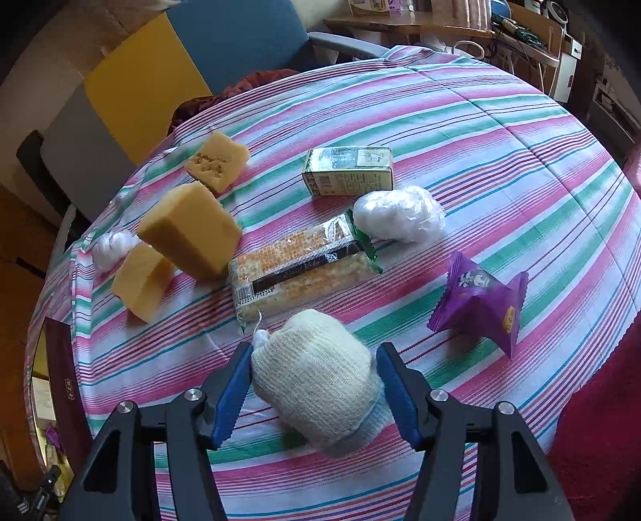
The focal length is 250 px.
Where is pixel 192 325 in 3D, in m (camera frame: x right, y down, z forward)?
(-0.105, 0.039, 0.190)

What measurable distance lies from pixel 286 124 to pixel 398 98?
151 mm

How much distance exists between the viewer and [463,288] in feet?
0.39

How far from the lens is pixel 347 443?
0.10m

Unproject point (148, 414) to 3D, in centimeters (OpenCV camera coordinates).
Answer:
(-5.9, 4.8, 6.3)

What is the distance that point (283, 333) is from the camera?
0.12m

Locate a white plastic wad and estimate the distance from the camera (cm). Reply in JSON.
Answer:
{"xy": [401, 215], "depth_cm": 13.5}

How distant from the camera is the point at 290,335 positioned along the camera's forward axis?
0.11 m

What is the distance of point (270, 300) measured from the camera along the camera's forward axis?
0.16 meters

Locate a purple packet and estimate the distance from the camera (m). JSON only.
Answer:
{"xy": [481, 305], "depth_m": 0.108}

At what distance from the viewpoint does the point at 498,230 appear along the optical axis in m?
0.15

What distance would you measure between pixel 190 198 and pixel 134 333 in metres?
0.17

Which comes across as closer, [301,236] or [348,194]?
[301,236]

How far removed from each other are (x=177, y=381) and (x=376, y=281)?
0.18 metres

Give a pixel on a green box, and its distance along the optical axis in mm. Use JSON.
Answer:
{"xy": [349, 170], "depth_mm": 172}

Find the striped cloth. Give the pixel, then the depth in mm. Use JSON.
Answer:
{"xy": [501, 132], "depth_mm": 186}

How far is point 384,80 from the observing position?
0.884ft

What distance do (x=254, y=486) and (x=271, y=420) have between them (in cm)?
5.6

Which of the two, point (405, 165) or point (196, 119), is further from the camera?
point (196, 119)

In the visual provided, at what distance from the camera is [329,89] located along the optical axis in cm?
28.5

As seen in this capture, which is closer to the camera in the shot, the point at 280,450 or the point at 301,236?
the point at 280,450
